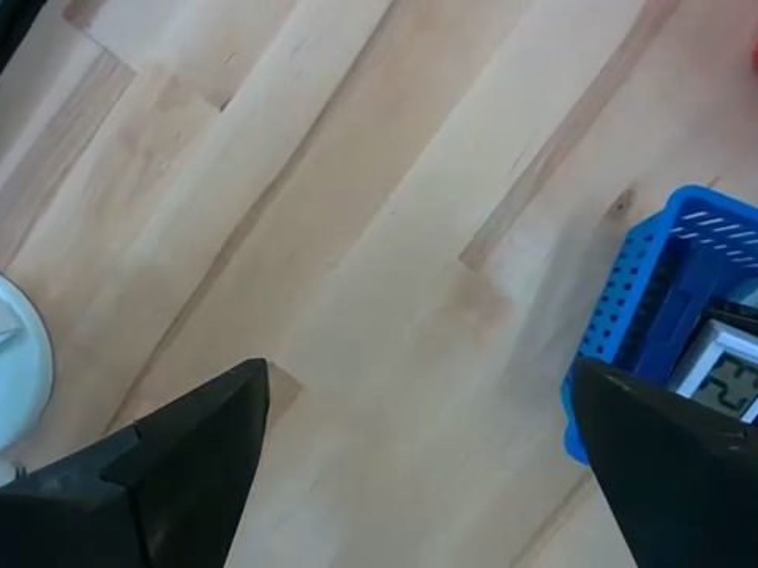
the small white clock left or right of hand = right
the blue basket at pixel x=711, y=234 L/R of the gripper = right
the blue basket depth along approach from fingertips (cm) = 12
